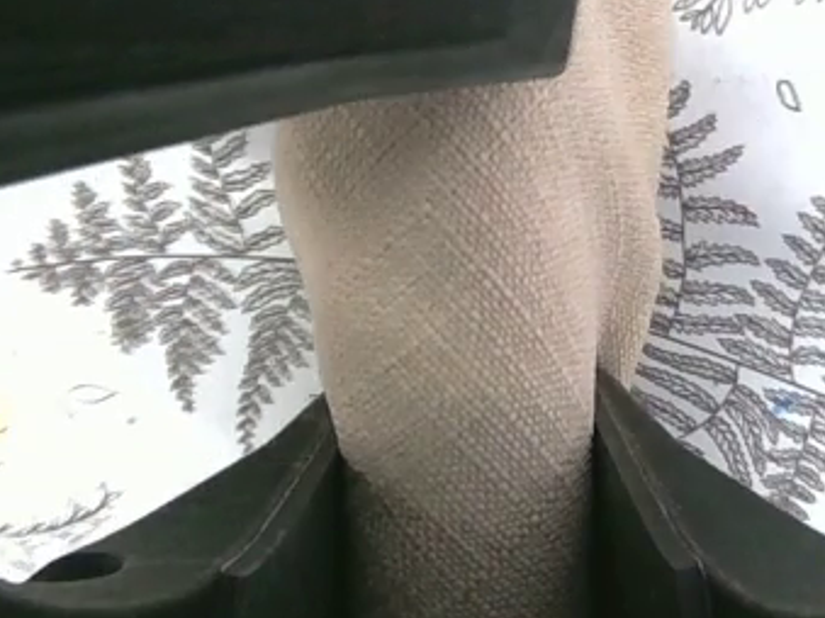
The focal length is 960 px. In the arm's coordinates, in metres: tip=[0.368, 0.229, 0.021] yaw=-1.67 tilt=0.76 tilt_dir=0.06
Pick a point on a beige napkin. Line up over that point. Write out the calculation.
Beige napkin: pixel (470, 227)
Where the gripper would land: (476, 391)
Error right in the picture ≈ 0.006 m
Error up in the picture ≈ 0.029 m
Picture right, in the arm's axes = (cos(yaw), sin(yaw)) = (cos(-1.67), sin(-1.67)) = (-0.099, -0.995)
Picture up, in the arm's axes = (-sin(yaw), cos(yaw)) = (0.995, -0.099)
Move = error right * picture right + error up * picture up = 0.006 * (-0.099, -0.995) + 0.029 * (0.995, -0.099) = (0.028, -0.009) m
New position = tip + move = (0.368, 0.229) + (0.028, -0.009) = (0.396, 0.220) m
Length of the move = sqrt(0.028^2 + (-0.009)^2) = 0.029 m
Lined up already (within 0.02 m)? 0.029 >= 0.02, so no
